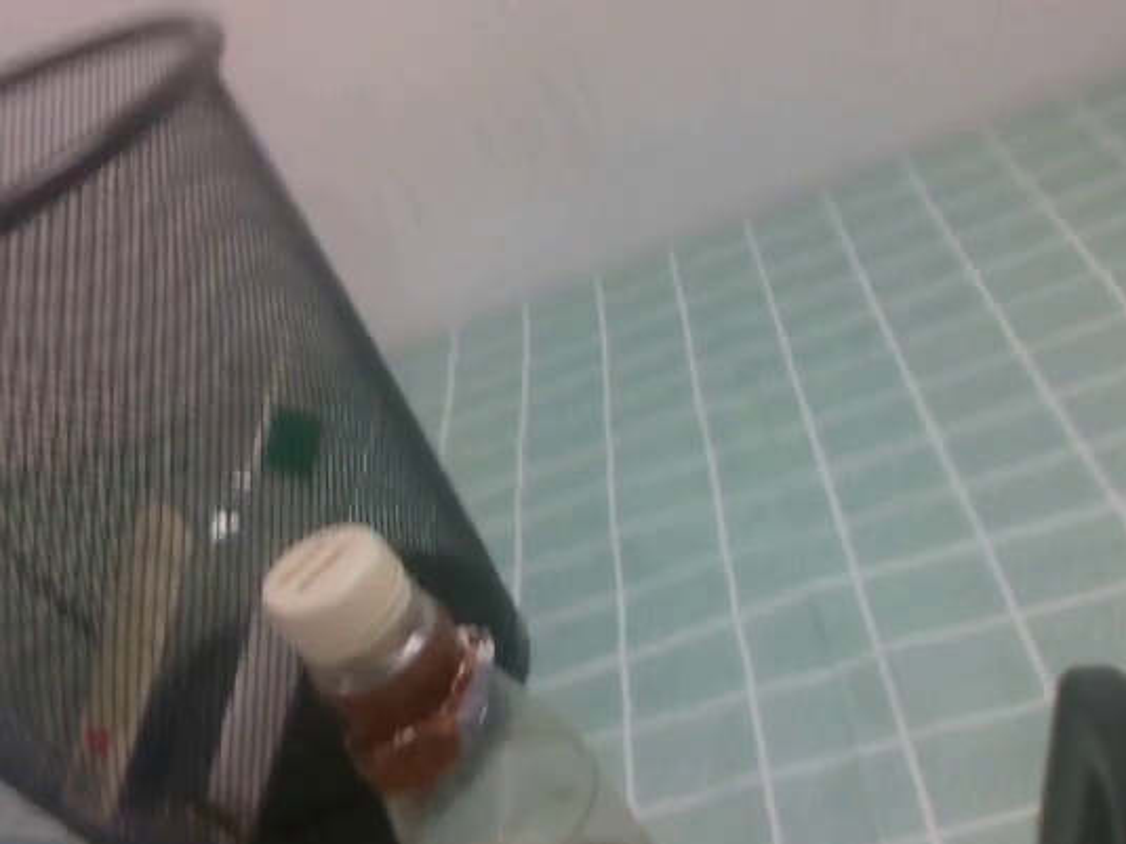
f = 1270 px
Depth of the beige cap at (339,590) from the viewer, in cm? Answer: 31.7
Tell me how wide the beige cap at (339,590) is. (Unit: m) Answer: 0.034
